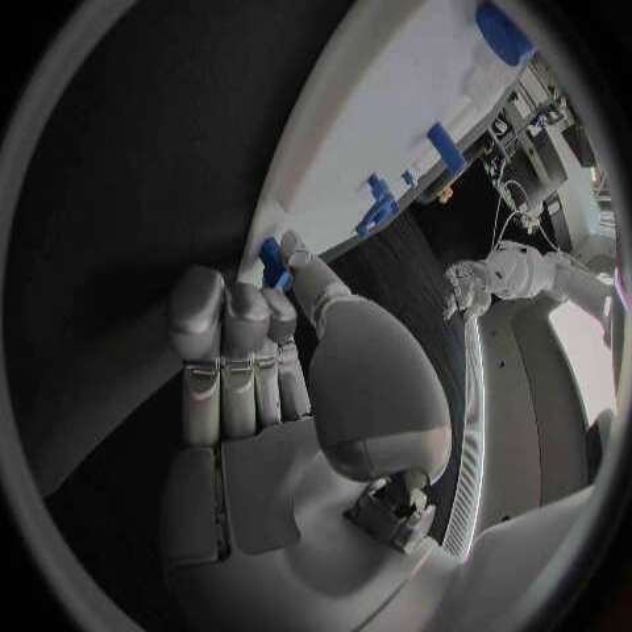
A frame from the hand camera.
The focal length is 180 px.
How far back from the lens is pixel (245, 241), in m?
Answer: 0.114 m
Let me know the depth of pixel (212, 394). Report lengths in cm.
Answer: 7.5 cm
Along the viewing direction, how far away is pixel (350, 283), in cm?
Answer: 97.1 cm
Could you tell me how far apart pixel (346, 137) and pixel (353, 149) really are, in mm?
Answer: 13 mm
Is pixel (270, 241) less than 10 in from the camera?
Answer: yep
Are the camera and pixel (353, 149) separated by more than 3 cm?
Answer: yep
